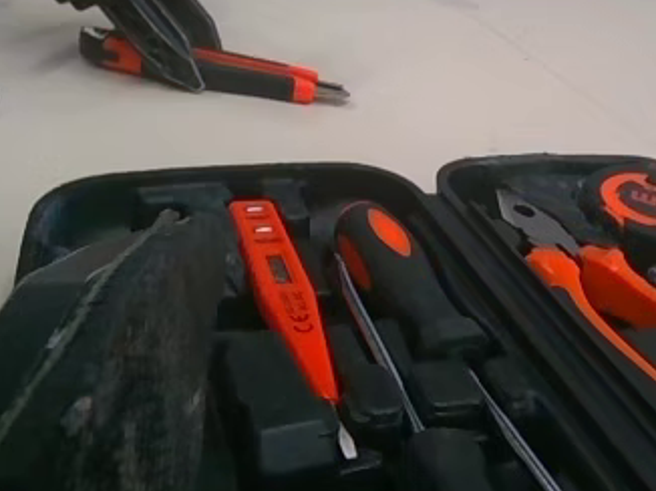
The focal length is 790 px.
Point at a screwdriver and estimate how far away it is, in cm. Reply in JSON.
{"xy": [274, 266], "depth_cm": 26.7}
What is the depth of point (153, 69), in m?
0.436
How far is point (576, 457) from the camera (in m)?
0.214
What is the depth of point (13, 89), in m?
0.398
